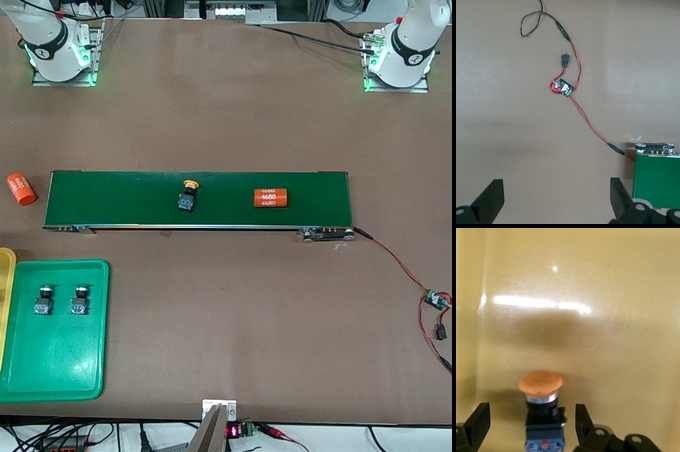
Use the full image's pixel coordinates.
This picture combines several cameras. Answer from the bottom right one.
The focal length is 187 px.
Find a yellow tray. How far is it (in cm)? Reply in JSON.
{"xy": [607, 300], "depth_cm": 17.4}
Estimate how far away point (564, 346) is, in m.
0.181
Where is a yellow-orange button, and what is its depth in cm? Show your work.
Pixel: (540, 384)
Edges: (518, 384), (562, 384)
Size in the image = 562 - 518 = 44 px
Actual size ≈ 3.8 cm
Distance from the camera = focal length * actual size / size in the image = 187 * 3.8 / 44 = 16.2 cm
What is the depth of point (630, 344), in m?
0.180
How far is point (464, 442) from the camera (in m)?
0.099
